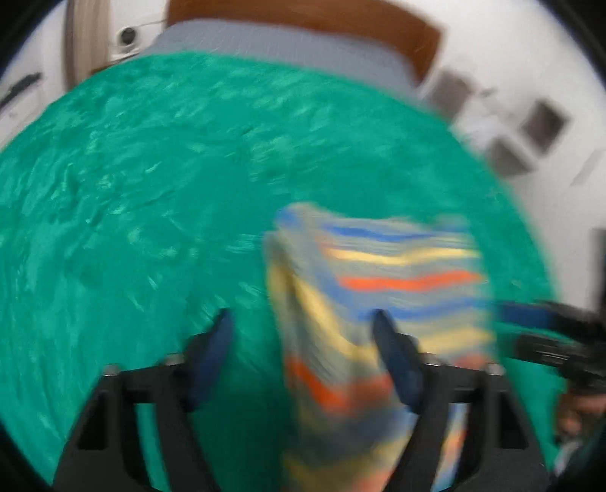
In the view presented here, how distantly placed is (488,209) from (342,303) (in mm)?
431

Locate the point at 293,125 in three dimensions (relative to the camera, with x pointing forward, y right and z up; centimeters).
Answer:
(31.2, -1.0, 18.7)

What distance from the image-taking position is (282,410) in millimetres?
122

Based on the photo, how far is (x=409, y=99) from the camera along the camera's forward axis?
0.76 m

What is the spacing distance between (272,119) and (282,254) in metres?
0.24

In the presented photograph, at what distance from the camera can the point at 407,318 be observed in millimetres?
169

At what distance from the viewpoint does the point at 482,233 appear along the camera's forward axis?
0.986 feet

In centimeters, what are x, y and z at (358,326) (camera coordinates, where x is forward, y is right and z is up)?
(15.3, 4.0, -5.3)

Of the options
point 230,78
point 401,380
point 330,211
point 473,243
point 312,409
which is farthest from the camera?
point 230,78

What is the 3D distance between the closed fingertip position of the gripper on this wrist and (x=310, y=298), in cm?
2.4

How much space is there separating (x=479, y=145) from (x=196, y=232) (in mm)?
1819

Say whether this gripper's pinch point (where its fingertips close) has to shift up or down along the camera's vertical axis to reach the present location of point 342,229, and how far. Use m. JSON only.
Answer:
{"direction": "up", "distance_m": 0.053}

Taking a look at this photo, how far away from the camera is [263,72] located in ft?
1.54

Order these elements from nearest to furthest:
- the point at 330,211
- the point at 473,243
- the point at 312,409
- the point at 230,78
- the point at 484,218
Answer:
the point at 312,409 < the point at 330,211 < the point at 473,243 < the point at 484,218 < the point at 230,78

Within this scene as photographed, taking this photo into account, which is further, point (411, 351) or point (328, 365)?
point (328, 365)

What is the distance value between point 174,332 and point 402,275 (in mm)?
183

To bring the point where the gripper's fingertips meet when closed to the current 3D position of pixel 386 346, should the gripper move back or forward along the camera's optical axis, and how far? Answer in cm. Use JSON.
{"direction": "back", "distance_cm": 4.0}

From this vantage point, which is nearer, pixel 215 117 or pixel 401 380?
pixel 401 380

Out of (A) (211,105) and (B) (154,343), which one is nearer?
(B) (154,343)

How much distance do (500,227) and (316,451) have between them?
1.614ft

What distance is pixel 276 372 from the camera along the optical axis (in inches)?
5.31

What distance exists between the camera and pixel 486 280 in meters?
0.23

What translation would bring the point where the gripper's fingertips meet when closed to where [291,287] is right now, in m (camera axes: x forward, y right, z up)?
(0.031, -0.006, 0.010)

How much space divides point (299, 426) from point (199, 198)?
0.647 feet

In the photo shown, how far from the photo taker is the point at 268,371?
13.4 cm

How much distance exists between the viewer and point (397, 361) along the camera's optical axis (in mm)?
79

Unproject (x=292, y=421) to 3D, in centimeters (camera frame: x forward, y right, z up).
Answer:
(11.8, -0.5, -10.7)
